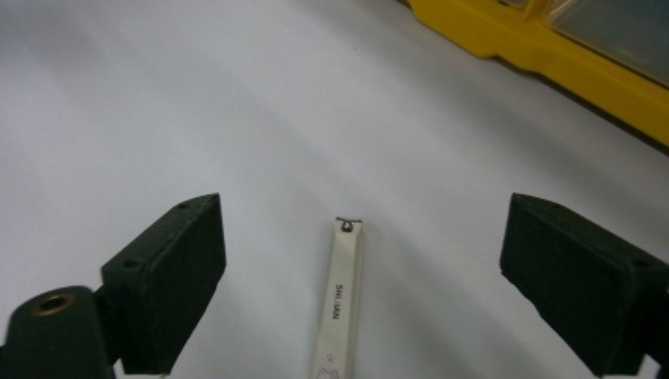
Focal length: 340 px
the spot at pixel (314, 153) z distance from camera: 0.163m
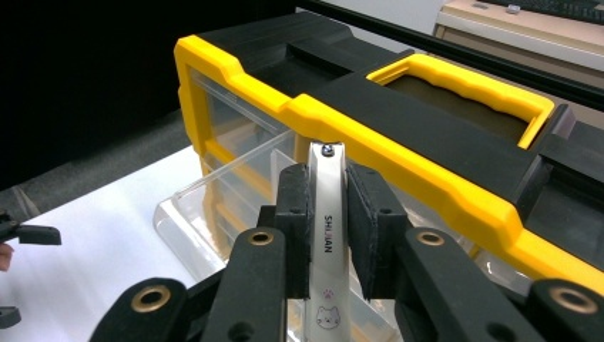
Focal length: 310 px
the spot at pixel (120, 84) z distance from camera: 1.332m
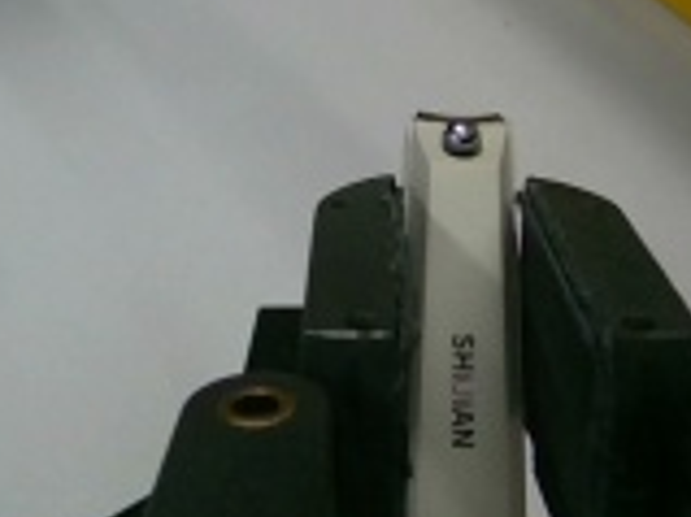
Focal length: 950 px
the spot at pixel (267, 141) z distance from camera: 0.285m
